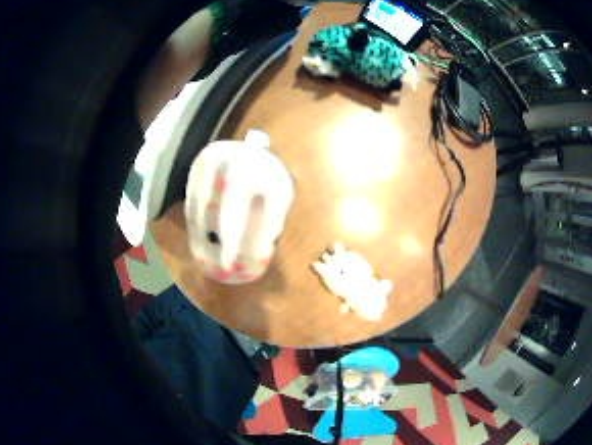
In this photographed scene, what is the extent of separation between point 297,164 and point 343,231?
0.107 meters

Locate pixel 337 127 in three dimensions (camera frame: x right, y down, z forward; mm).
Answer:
(48, -128, 198)

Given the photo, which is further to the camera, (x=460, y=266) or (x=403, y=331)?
(x=403, y=331)

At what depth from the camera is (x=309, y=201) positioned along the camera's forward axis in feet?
0.698

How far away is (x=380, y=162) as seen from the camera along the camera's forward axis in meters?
0.194

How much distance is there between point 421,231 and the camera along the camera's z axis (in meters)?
0.194

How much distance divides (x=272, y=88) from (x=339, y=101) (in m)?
0.106

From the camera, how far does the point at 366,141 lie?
0.194 m

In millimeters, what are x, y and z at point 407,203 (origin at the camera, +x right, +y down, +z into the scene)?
(152, -27, 194)

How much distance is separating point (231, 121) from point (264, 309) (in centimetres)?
27.8

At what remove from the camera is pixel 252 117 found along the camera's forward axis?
0.212 m

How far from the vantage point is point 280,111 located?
206 millimetres

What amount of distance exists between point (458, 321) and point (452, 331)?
17.1 cm

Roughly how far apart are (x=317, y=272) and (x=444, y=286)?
0.707ft

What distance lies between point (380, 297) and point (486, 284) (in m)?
2.299

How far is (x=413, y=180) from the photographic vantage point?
18.9 centimetres

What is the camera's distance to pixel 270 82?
203 mm

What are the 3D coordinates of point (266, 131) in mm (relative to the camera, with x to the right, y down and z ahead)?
(-49, -121, 212)

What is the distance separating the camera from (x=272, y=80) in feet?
0.663

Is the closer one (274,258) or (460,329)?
(274,258)
